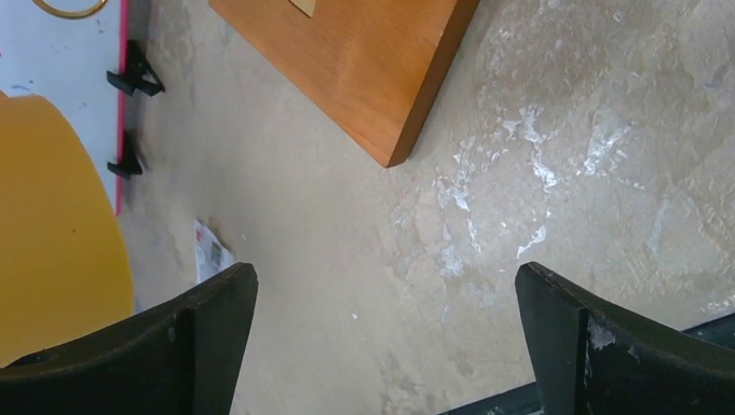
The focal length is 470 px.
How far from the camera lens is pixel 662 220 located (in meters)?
0.198

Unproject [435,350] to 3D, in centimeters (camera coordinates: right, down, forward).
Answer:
(4.9, 10.2, 32.9)

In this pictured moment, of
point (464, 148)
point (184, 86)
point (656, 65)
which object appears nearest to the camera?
point (656, 65)

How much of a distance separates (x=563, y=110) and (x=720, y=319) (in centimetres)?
11.5

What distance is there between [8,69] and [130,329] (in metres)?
0.558

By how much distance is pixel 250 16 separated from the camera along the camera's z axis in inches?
13.22

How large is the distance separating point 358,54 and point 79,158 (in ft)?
0.569

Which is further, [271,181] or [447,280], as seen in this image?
[271,181]

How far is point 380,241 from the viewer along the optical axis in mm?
338

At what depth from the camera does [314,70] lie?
0.997 ft

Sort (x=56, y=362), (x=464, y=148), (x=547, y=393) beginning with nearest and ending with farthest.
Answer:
(x=56, y=362) → (x=547, y=393) → (x=464, y=148)

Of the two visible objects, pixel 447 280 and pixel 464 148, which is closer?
pixel 464 148

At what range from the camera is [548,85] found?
0.718 feet

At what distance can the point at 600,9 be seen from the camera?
0.637 feet

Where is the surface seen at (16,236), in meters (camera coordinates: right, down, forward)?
(-0.090, 0.008, 0.124)

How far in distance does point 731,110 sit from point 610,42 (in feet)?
0.177

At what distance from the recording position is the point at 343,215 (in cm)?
35.9

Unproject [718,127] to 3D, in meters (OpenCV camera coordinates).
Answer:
(0.136, -0.031, 0.175)

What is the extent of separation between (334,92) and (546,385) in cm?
22.4

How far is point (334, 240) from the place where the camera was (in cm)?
37.7

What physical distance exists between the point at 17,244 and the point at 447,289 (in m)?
0.233

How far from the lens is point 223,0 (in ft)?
1.160

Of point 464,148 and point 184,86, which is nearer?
point 464,148
